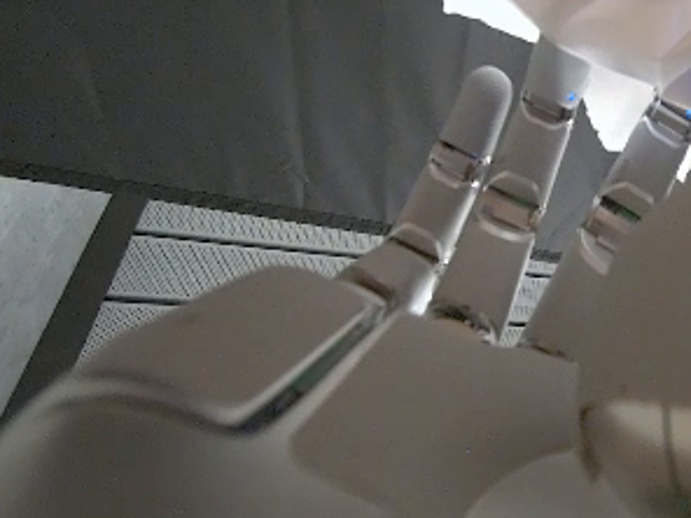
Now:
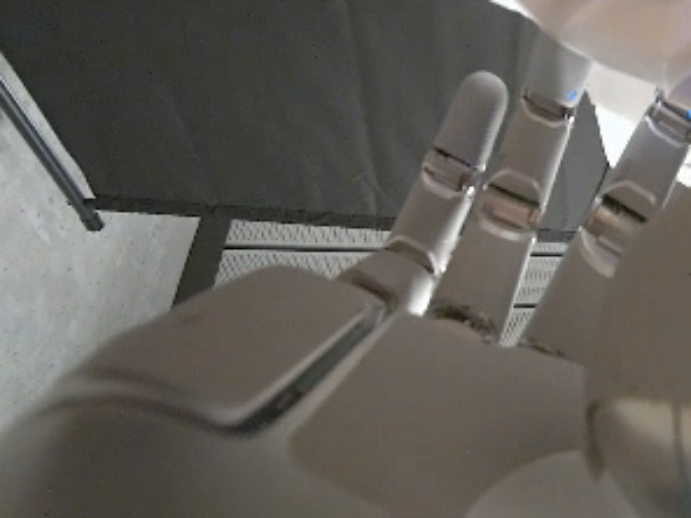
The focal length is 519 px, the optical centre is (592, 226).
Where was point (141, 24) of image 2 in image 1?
out of view
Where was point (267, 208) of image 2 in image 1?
[181, 190]
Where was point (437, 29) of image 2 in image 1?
[382, 24]
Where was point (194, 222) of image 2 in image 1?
[102, 200]
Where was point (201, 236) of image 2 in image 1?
[109, 216]
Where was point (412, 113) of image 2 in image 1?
[350, 105]
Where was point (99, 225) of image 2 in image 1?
out of view
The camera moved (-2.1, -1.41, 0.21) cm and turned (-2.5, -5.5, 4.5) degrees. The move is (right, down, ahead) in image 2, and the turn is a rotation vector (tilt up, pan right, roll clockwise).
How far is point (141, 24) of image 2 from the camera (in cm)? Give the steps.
Same point in image 1: out of view, so can't triangulate
Estimated depth ≈ 59.8 cm
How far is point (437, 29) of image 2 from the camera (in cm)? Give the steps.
Same point in image 1: (382, 24)
Lens distortion: small, but non-square pixels can throw off triangulation
Estimated depth ≈ 64.8 cm
